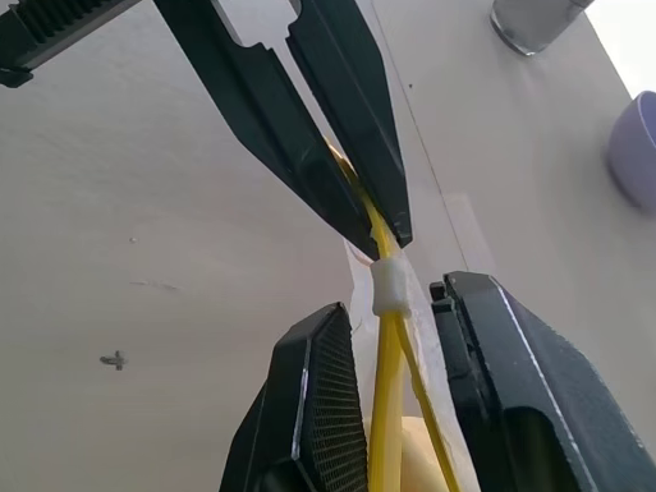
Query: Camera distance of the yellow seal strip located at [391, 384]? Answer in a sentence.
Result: It's 9.1 centimeters away.
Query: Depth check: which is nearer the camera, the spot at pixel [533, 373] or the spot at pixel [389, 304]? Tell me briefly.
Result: Closer: the spot at pixel [533, 373]
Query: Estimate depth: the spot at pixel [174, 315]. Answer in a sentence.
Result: Its depth is about 18.6 centimeters.
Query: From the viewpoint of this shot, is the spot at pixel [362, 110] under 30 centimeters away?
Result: Yes.
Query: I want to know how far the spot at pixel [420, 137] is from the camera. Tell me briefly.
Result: Maybe 32.3 centimeters.
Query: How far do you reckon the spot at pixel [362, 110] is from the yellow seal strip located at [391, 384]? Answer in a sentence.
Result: They're about 5.8 centimeters apart.
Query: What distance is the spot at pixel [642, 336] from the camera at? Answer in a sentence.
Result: The depth is 38.5 centimeters.
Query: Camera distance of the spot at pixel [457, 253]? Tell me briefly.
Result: About 29.5 centimeters from the camera.
